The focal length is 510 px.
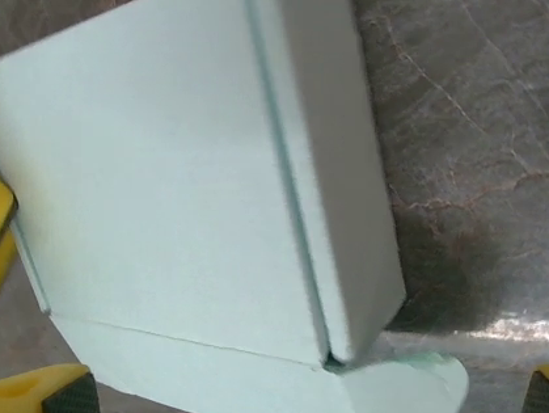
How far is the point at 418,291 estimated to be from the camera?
0.162 m

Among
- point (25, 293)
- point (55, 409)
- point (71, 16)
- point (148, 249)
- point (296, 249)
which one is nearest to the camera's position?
point (55, 409)

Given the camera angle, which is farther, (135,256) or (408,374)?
(135,256)

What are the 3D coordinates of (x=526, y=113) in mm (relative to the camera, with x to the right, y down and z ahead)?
(64, -24, 126)

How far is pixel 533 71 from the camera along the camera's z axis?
12.2cm

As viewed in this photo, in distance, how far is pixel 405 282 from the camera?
16.4 centimetres

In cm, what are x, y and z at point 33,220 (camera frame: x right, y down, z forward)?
(-9.5, 0.6, 20.7)

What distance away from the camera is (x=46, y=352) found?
1.115ft

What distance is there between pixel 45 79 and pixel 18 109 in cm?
2.4

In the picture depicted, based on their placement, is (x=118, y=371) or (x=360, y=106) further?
(x=118, y=371)

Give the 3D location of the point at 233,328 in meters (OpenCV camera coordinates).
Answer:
(-0.012, 0.036, 0.153)

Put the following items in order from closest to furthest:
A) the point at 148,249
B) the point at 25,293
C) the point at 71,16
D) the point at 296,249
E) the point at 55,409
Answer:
the point at 55,409
the point at 296,249
the point at 148,249
the point at 71,16
the point at 25,293

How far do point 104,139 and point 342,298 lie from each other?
8.7cm

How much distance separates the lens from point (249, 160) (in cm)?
12.6

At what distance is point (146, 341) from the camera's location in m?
0.188

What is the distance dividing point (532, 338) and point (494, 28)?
0.088 metres

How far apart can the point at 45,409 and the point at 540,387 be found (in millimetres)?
80

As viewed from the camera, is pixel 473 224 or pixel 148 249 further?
pixel 148 249

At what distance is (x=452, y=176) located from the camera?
14.3 centimetres

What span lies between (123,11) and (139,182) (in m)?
0.049

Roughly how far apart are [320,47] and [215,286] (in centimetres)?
7.3

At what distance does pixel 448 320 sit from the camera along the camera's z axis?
6.28 inches

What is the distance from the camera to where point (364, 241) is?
0.141m
